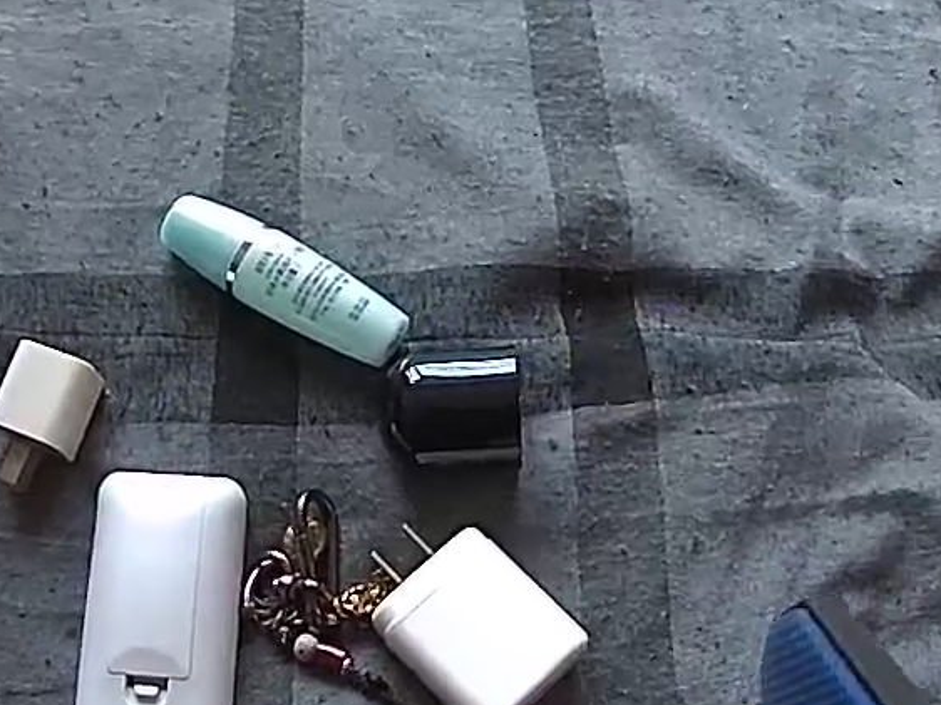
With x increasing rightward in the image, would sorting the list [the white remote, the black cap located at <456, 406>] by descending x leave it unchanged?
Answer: no
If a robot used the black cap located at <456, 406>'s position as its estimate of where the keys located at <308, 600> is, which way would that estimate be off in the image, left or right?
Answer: right
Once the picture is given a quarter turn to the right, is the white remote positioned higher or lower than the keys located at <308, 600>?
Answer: higher
